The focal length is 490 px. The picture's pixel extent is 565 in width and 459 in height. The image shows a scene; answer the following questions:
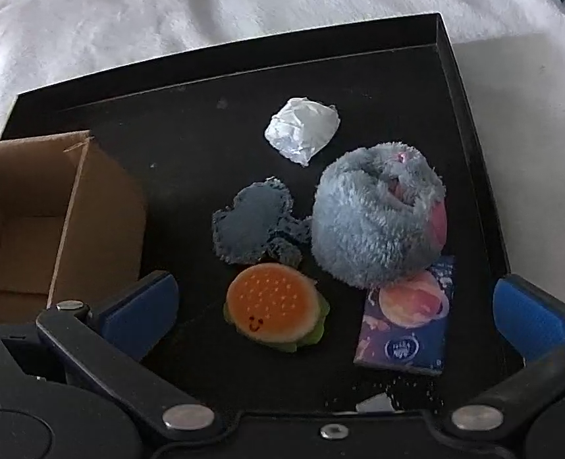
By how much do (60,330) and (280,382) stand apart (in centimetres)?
20.6

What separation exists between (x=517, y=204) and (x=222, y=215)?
190mm

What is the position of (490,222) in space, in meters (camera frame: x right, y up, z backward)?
(0.120, 0.002, -0.266)

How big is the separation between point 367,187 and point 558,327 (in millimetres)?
155

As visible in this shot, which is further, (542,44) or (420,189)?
(542,44)

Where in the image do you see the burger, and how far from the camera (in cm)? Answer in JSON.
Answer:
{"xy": [276, 305], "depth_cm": 26.7}

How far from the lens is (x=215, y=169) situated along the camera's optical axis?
0.349 metres

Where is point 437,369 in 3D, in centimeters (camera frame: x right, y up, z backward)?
(8.0, -7.6, -24.4)

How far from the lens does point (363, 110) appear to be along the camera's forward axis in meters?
0.341

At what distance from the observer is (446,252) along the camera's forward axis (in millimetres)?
285

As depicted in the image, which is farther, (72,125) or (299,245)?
(72,125)

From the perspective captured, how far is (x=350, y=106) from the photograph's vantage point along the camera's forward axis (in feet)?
1.129

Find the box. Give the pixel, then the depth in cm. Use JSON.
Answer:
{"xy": [12, 223], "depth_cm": 35.3}

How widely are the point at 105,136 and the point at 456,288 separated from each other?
298 millimetres

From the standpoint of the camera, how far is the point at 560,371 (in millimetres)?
66

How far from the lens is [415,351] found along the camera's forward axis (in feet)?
0.813

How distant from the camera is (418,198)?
23.4 centimetres

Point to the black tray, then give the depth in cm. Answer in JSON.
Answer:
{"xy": [388, 91], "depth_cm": 34.2}

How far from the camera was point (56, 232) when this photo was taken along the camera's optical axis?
341 millimetres

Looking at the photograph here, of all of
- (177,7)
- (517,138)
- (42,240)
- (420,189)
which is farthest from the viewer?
(177,7)
